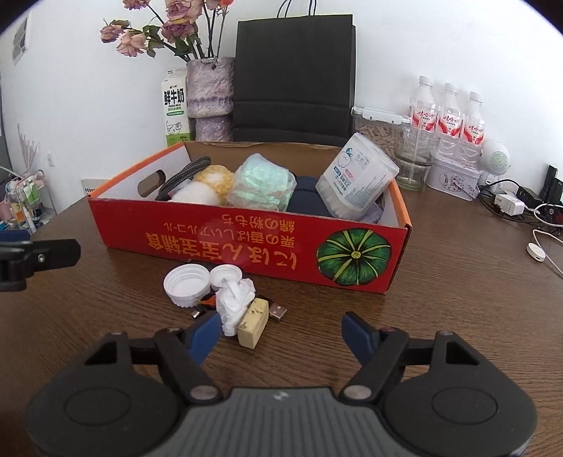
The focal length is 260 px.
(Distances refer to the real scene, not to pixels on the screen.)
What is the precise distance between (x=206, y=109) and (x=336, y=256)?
0.502 m

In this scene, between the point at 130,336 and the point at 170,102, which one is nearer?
the point at 130,336

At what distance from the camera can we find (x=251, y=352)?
0.177 metres

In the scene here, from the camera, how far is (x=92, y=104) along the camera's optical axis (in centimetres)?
72.7

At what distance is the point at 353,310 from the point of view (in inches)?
8.25

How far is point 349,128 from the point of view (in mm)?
465

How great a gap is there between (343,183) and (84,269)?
0.310m

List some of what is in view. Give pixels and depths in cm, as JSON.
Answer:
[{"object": "crumpled tissue", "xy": [234, 299], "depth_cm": 17.3}, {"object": "beige eraser block", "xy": [253, 323], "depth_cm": 17.2}, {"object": "USB plug", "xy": [278, 311], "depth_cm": 20.4}, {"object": "red cardboard box", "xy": [218, 239], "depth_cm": 22.1}, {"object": "crinkly packet", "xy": [260, 186], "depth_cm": 23.3}, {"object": "cotton-swab tub", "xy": [355, 176], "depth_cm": 25.0}]

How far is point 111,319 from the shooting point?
190mm

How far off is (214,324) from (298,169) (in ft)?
1.082

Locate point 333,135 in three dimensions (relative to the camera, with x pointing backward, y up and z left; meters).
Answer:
(-0.477, 0.236, -0.100)

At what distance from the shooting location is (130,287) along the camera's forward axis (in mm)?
223

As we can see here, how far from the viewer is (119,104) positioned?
70.1 cm

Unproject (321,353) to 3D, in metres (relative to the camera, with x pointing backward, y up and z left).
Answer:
(-0.177, -0.071, -0.028)

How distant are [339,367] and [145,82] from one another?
0.923 m

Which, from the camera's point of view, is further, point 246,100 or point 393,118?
point 246,100

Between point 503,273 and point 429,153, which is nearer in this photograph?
point 503,273

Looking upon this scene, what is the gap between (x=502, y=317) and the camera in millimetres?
190
